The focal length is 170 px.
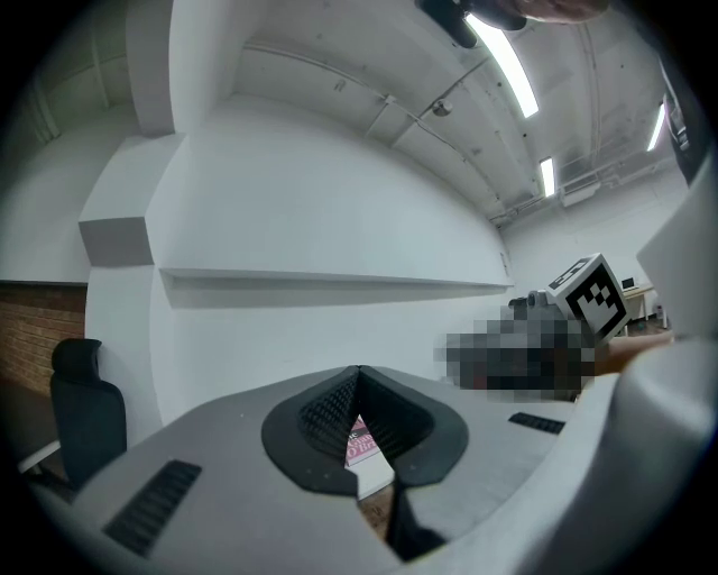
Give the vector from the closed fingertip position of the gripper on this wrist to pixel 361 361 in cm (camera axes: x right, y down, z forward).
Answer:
(1.1, 41.8, 86.9)

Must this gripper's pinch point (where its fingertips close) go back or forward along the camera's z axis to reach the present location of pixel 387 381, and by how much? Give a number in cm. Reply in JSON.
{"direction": "back", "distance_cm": 2.6}

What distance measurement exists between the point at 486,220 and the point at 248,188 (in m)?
3.935

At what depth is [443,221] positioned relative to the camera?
5.487 ft

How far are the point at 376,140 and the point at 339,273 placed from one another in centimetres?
163.2

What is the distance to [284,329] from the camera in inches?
31.83

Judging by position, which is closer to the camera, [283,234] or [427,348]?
[283,234]

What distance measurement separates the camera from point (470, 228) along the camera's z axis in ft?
6.986

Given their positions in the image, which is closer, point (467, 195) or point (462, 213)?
point (462, 213)

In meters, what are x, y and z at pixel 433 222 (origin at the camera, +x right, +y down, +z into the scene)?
(0.737, -0.601, 1.536)

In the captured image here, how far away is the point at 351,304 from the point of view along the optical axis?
104.1 cm

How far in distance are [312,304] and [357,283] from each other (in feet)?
1.083

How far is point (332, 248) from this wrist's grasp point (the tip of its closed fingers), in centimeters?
81.6

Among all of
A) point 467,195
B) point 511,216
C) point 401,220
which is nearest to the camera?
point 401,220

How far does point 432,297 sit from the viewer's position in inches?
57.90

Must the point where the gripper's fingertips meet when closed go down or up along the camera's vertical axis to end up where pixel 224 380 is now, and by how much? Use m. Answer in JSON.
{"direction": "down", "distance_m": 0.392}

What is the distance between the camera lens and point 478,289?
206.9 centimetres

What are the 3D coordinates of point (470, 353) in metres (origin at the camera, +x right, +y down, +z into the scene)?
(0.118, 0.073, 0.152)

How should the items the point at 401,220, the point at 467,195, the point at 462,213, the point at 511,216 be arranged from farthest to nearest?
the point at 511,216 → the point at 467,195 → the point at 462,213 → the point at 401,220

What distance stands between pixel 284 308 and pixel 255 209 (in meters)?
0.519

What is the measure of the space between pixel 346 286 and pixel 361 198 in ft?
2.055

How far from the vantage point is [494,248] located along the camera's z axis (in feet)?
8.624

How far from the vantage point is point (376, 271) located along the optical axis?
38.73 inches

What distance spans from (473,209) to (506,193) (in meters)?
0.756

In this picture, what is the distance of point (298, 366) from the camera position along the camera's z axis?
0.797 meters

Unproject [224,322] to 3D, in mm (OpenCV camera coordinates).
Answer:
(-632, 185, 669)

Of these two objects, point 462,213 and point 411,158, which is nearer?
point 411,158
